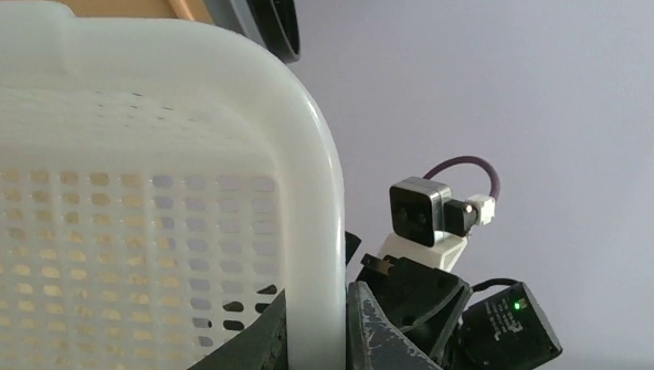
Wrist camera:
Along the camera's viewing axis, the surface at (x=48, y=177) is 0.21 meters out.
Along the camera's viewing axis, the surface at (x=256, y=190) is 0.20 meters out.
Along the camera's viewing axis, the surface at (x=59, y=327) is 0.22 meters out.
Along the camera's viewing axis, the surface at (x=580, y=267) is 0.74 meters out.
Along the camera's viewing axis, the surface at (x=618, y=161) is 0.72 meters out.
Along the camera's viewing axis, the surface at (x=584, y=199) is 0.73 meters out.
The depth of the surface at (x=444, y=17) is 0.72 meters.
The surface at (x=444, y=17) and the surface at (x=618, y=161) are 0.35 meters apart.
